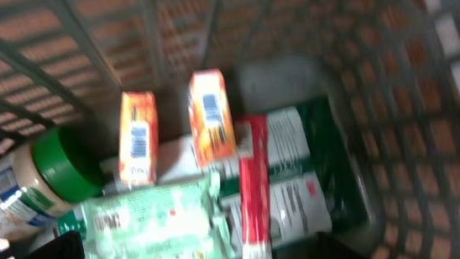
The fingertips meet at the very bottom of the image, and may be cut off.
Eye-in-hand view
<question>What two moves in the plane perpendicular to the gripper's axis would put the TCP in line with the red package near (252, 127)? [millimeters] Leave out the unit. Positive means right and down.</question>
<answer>58, 27</answer>
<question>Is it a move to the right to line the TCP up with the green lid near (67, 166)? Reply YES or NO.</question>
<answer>NO.</answer>
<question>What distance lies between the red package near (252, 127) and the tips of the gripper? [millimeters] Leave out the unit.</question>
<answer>192</answer>
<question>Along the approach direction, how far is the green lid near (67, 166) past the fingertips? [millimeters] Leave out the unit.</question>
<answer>106</answer>
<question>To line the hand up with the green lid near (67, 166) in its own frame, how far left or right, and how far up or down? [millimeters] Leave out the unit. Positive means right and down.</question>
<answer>-94, 28</answer>
